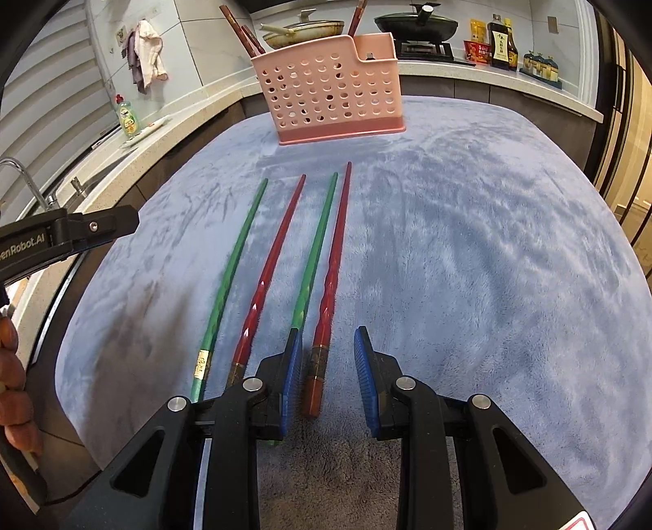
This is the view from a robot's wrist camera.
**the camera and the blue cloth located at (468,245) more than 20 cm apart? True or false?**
False.

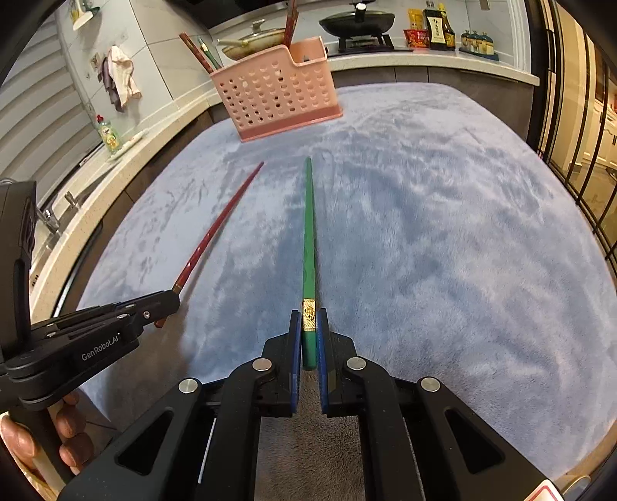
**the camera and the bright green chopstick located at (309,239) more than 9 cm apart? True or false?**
True.

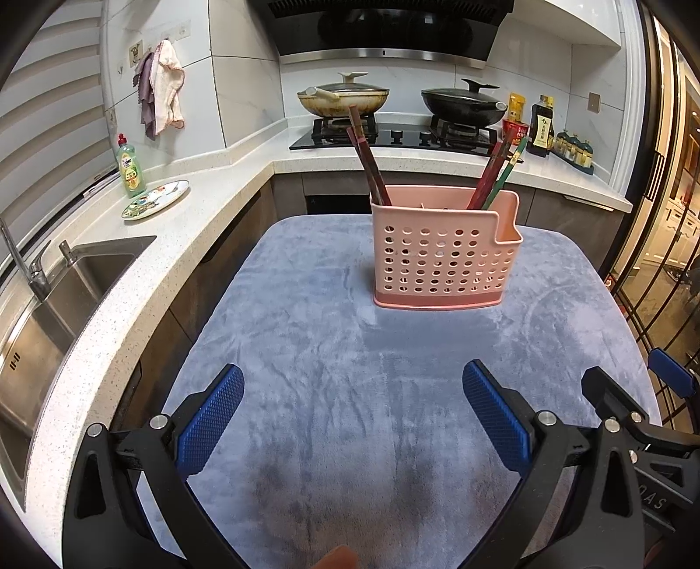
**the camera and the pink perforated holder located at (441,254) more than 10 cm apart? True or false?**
True.

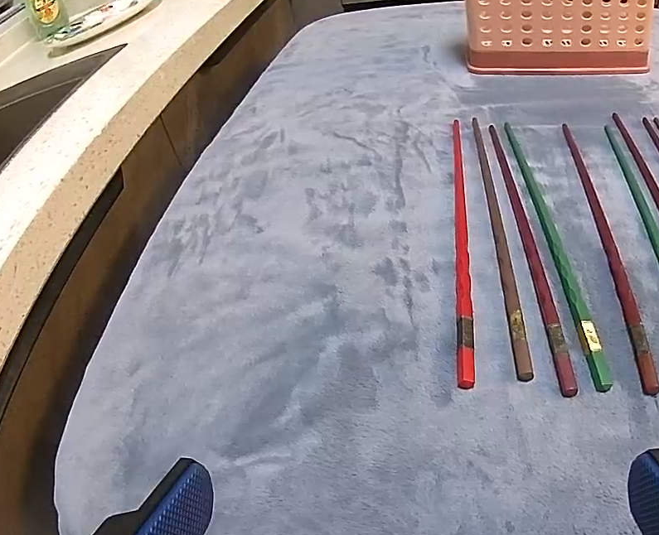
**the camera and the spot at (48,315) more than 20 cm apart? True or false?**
True.

